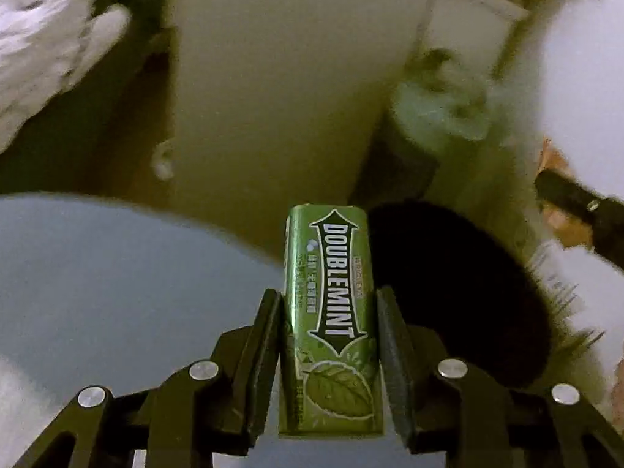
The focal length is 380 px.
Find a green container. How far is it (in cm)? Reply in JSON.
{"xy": [329, 363], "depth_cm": 9.9}
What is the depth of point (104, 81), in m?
0.822
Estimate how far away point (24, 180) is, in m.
0.471
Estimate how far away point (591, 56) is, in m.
0.457
